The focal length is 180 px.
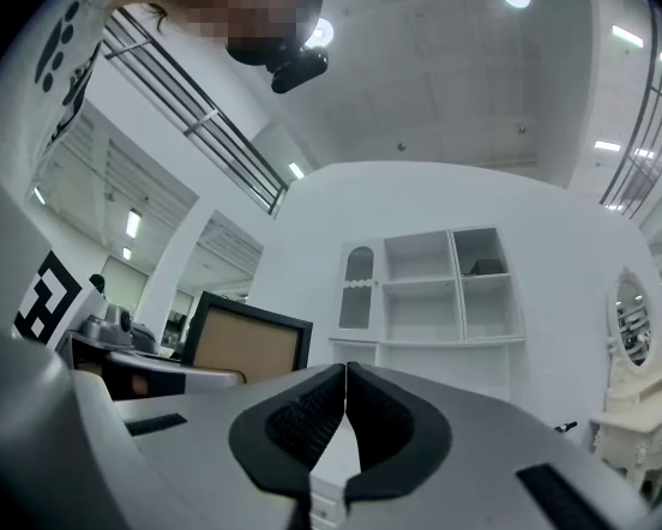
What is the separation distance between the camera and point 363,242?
3.835ft

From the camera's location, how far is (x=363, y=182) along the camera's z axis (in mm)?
1977

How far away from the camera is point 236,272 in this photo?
357.2cm

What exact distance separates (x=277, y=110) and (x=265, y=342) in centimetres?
432.8

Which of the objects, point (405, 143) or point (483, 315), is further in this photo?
point (405, 143)

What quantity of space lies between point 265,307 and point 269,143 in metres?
3.379

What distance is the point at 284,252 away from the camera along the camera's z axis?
2023mm

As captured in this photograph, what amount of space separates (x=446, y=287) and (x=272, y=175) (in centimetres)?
292.0

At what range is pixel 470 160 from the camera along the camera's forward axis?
314.7cm

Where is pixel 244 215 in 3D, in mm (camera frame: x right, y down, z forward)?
(-1045, -599, 2059)

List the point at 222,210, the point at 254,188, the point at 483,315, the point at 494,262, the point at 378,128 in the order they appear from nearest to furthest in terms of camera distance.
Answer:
the point at 494,262 < the point at 483,315 < the point at 222,210 < the point at 254,188 < the point at 378,128

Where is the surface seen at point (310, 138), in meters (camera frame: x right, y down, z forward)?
(-0.486, -2.723, 3.492)

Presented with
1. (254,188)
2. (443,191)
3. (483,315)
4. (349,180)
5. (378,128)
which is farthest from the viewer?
(378,128)

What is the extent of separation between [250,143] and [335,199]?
171.9 centimetres

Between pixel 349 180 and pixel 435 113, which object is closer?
pixel 349 180

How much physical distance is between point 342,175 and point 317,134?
6.488 feet

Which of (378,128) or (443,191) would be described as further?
(378,128)

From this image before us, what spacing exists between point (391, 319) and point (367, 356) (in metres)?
0.278

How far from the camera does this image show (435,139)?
304.9cm

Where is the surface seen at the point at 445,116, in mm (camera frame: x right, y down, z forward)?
(2191, -2987, 2628)

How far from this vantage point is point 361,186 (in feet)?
6.412

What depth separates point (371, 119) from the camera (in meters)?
3.025

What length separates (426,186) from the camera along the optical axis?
1497mm
